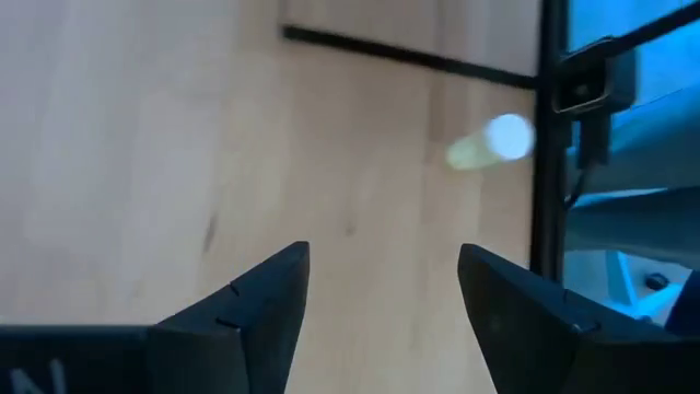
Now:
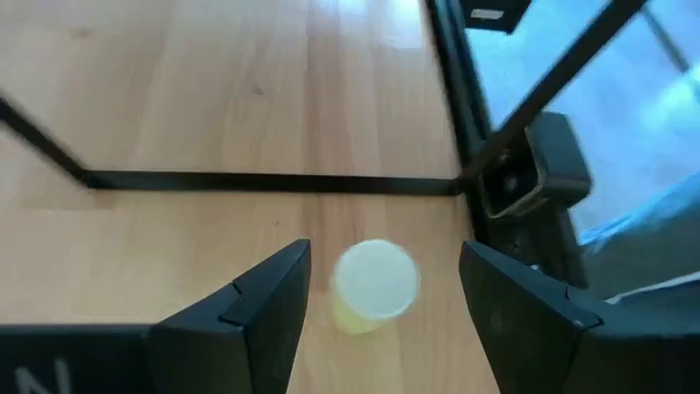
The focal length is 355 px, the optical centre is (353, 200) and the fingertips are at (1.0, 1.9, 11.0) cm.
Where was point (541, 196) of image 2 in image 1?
[597, 104]
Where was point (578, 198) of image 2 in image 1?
[622, 108]
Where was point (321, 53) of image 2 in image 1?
out of view
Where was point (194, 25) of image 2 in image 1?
out of view
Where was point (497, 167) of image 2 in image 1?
[572, 74]
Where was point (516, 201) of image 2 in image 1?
[579, 104]
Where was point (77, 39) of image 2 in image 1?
out of view
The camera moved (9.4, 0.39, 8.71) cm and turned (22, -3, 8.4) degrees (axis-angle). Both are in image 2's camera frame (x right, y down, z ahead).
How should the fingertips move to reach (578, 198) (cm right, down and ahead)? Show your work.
Same point in image 1: (622, 108)
Lens distortion: small
Without the rotation = (622, 108) rotated by (-22, 3, -8.4) degrees = (633, 206)
Parallax in x = 633 - 578 = 55 px
Pixels from centre = 633 - 353 = 280 px
Depth = (focal length · move right - pixels from centre · move ahead) / parallax = (355 · 9.4 - 280 · 8.71) / 55 = (3337 - 2438.8) / 55 = 898.2 / 55 = 16.3 cm
Right of the camera = (x - centre x) · depth / focal length = (578 - 353) · 16.3 / 355 = 10.3 cm
Down from the camera = (y - centre y) · depth / focal length = (198 - 200) · 16.3 / 355 = -0.1 cm
Offset = (right, down, depth) - fingertips = (10.3, -0.1, 16.3) - (1.0, 1.9, 11.0) = (9.3, -2.0, 5.3) cm
Between the fingers? no
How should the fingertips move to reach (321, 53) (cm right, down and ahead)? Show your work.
Same point in image 1: out of view, so can't triangulate
Depth ≈ 25.4 cm
Right of the camera = (x - centre x) · depth / focal length = (321 - 353) · 25.4 / 355 = -2.3 cm
Down from the camera = (y - centre y) · depth / focal length = (53 - 200) · 25.4 / 355 = -10.5 cm
Offset = (right, down, depth) - fingertips = (-2.3, -10.5, 25.4) - (1.0, 1.9, 11.0) = (-3.3, -12.4, 14.4) cm
Between the fingers? no
